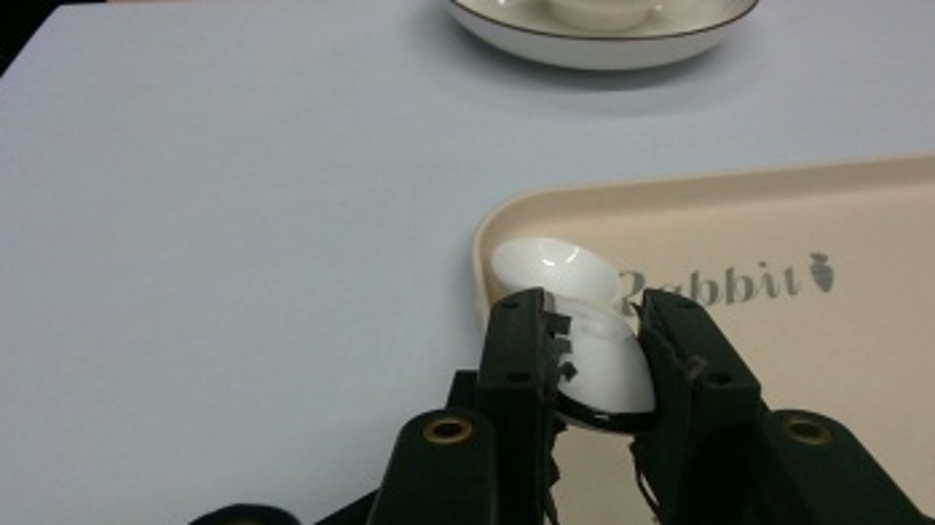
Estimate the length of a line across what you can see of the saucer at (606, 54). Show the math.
True span ≈ 12.5 cm
Edges: (475, 34), (727, 34)
Span in pixels = 727 - 475 = 252 px
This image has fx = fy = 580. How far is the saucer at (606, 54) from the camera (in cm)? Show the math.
Distance from the camera = focal length * true span / span in pixels = 580 * 12.5 / 252 = 28.8 cm
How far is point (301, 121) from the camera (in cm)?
26.9
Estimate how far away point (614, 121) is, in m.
0.28
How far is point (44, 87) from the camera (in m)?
0.28
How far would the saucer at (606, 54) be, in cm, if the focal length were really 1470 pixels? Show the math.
Distance from the camera = focal length * true span / span in pixels = 1470 * 12.5 / 252 = 72.9 cm
